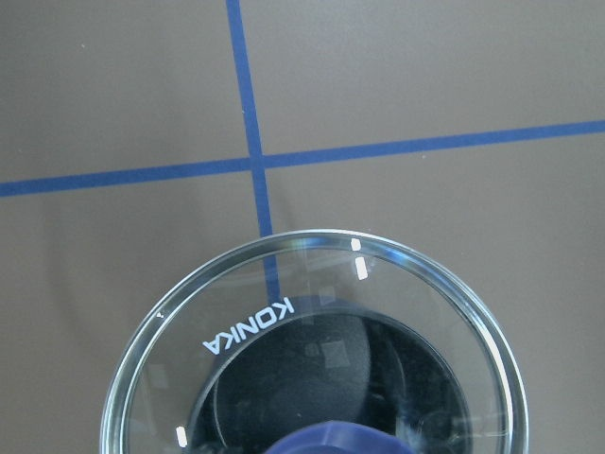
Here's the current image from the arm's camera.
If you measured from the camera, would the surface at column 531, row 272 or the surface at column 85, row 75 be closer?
the surface at column 85, row 75
